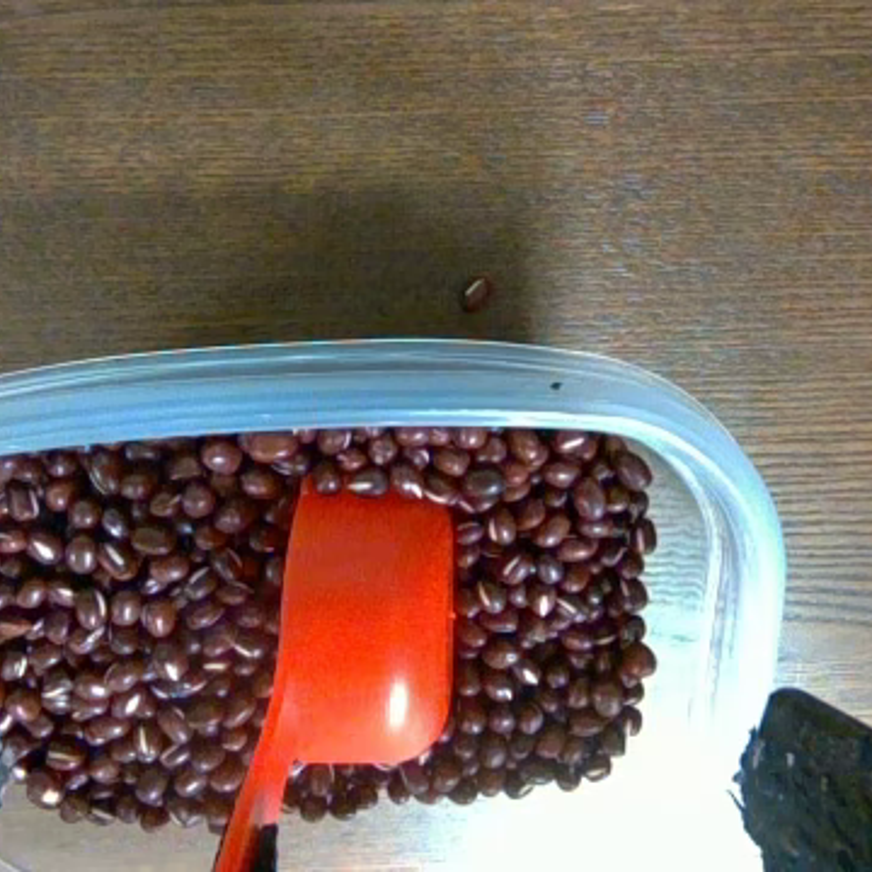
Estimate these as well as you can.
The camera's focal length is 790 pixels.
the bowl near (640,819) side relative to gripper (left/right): Right
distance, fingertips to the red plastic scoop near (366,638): 4.2cm
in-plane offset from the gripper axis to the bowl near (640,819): 8.0cm right, 14.0cm down
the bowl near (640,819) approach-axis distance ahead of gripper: 10.1cm
